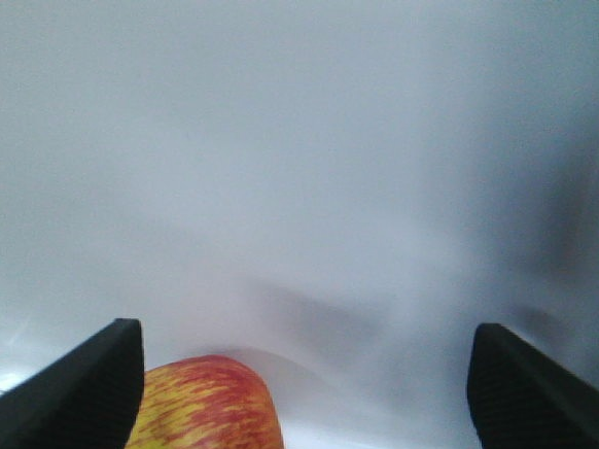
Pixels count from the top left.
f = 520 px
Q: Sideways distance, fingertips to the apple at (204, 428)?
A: Probably 3.1 centimetres left.
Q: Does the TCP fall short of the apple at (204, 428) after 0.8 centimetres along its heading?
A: Yes.
